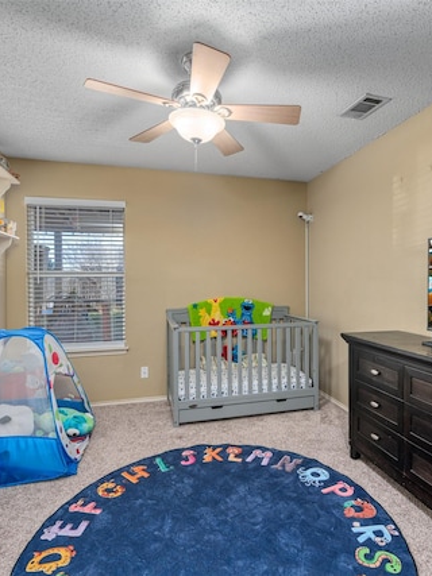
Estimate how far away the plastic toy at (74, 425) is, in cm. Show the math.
Edges: (57, 419), (95, 419)
True span ≈ 28.2 cm
Span in pixels = 95 − 57 = 38 px
Focal length ≈ 350 px
Distance = focal length × true span / span in pixels = 350 × 28.2 / 38 = 259.7 cm
